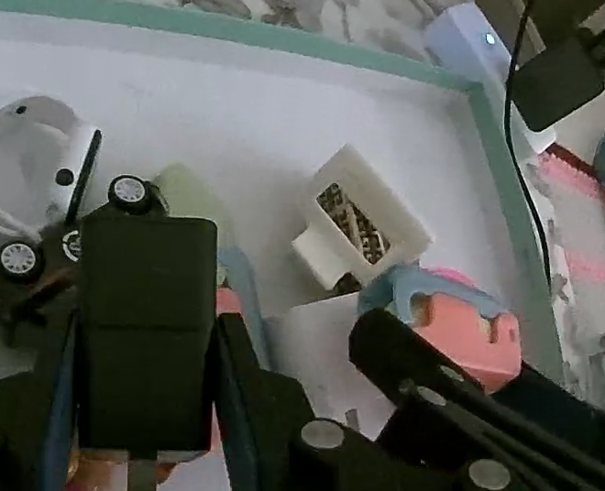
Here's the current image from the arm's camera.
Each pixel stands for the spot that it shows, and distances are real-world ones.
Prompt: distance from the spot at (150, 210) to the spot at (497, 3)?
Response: 487 mm.

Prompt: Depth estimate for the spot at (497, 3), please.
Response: 520 mm.

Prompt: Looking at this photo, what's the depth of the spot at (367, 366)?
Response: 166 mm.

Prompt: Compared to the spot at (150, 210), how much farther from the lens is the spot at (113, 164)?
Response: 33 mm.

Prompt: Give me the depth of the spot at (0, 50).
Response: 196 mm.

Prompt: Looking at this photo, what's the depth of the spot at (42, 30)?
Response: 203 mm.

